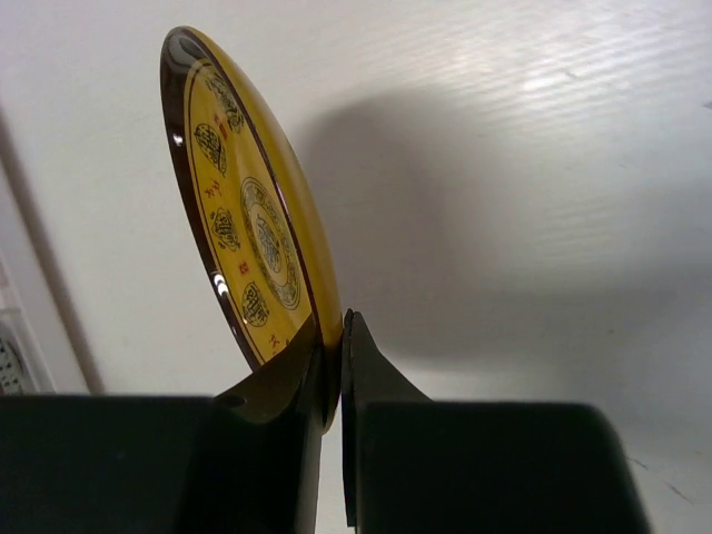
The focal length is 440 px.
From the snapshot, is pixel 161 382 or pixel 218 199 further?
pixel 161 382

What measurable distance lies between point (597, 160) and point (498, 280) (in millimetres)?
69

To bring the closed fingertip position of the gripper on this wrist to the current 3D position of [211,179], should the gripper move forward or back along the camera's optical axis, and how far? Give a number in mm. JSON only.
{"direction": "forward", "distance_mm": 47}

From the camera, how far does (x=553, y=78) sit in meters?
0.181

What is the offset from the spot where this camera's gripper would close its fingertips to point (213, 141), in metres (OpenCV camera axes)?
(-0.053, -0.071, 0.031)

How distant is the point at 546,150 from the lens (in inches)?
7.49

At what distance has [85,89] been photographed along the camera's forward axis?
0.342 m

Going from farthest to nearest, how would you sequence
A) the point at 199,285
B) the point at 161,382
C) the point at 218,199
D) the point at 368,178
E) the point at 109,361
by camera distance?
the point at 109,361 > the point at 161,382 > the point at 199,285 > the point at 368,178 > the point at 218,199

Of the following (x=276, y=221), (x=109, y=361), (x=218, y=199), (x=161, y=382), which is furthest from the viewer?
(x=109, y=361)

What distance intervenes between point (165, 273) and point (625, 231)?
1.050 feet

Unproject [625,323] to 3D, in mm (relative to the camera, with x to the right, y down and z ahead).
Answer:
(120, 22, 193)

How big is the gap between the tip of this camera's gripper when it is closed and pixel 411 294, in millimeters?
102

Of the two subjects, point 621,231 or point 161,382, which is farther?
point 161,382

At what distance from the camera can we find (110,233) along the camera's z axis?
0.379 meters

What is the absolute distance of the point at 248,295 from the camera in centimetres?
21.3

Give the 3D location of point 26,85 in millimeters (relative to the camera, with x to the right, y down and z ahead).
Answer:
(-293, -167, 382)

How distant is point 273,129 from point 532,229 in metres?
0.138

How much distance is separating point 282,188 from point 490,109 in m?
0.132

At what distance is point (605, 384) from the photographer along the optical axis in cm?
20.4

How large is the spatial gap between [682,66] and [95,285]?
462 millimetres

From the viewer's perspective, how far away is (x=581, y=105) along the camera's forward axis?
0.179 metres

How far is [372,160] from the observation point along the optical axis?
234 millimetres

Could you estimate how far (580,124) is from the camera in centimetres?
18.1

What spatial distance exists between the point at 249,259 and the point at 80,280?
12.45 inches

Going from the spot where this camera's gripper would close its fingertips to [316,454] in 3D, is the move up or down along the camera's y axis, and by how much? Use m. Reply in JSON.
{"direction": "down", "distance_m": 0.025}

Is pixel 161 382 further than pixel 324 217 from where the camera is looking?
Yes

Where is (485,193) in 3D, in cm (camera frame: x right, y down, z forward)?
(6.2, -3.9, 20.8)
